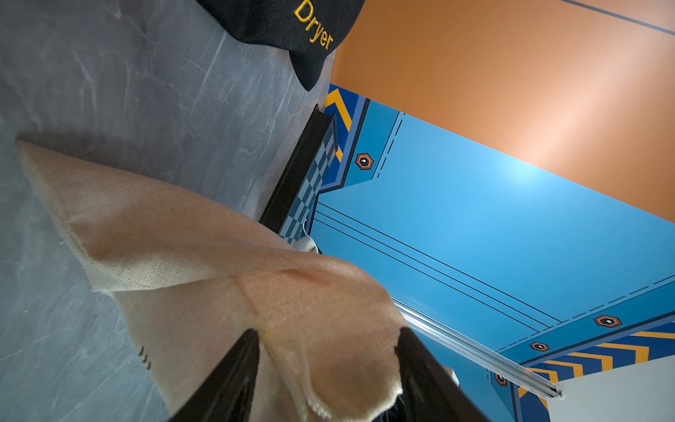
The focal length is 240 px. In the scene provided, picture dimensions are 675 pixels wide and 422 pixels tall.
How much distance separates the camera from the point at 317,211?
29.65 inches

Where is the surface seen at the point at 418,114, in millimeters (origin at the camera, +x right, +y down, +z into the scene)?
(176, -174, 472)

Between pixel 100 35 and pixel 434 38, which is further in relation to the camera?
pixel 434 38

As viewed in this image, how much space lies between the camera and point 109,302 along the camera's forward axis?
0.619ft

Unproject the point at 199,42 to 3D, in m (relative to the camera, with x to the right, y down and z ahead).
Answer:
(-0.095, -0.112, 0.171)

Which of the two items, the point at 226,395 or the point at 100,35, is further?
the point at 100,35

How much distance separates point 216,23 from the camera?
0.18 meters

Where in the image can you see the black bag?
[292,21]

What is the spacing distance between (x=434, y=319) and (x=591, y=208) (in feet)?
1.81

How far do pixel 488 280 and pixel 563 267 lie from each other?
158mm

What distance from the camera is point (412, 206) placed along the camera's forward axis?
0.60 meters

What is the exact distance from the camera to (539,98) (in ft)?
1.26

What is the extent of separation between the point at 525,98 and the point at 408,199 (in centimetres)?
28.5

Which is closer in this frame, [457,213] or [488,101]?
[488,101]

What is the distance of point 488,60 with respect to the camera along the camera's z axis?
0.38 meters

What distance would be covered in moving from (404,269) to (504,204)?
0.34 meters

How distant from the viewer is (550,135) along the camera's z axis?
40.7 cm

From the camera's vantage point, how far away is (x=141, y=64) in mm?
142
